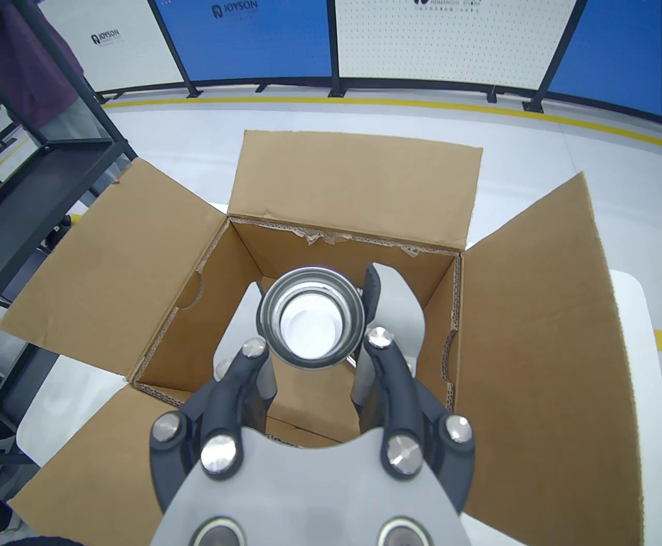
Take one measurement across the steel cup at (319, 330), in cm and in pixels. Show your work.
Real size ≈ 4.0 cm
Opposite edges: (289, 271), (336, 364)
Apparent size = sqrt((336 - 289)^2 + (364 - 271)^2) = 104 px
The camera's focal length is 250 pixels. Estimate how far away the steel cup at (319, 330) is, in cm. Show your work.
Distance = focal length * real size / apparent size = 250 * 4.0 / 104 = 9.6 cm
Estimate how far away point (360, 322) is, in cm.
9.1
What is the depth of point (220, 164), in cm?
166.6
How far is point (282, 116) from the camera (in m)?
1.920
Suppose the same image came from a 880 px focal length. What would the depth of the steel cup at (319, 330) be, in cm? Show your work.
Distance = focal length * real size / apparent size = 880 * 4.0 / 104 = 33.8 cm
